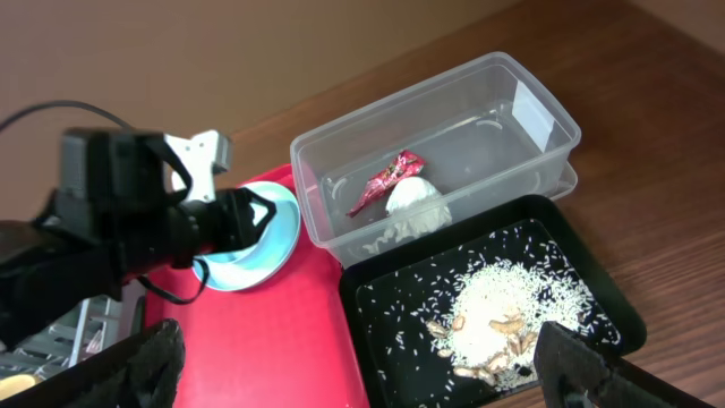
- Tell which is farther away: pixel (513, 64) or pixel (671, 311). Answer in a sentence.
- That's pixel (513, 64).
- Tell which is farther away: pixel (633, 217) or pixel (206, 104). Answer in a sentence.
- That's pixel (206, 104).
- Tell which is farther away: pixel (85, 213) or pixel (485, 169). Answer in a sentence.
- That's pixel (485, 169).
